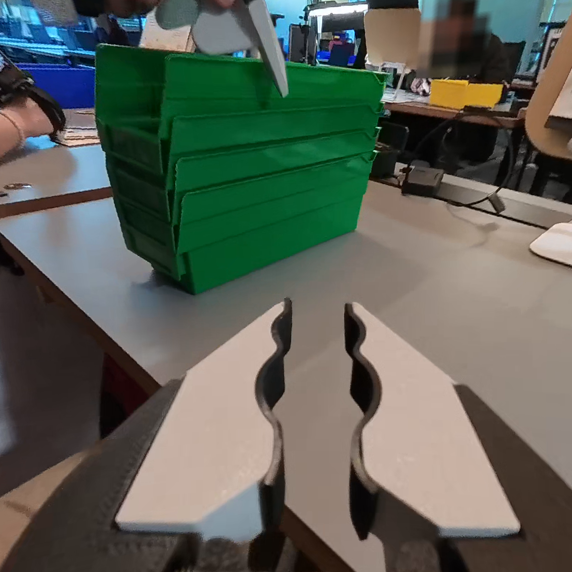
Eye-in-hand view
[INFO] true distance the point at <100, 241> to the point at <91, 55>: 4980 millimetres.
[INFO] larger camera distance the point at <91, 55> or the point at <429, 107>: The point at <91, 55>.
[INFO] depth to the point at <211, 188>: 351 millimetres.
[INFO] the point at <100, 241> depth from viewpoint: 503 millimetres.
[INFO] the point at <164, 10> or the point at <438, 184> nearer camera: The point at <164, 10>.
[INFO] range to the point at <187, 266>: 375 millimetres.
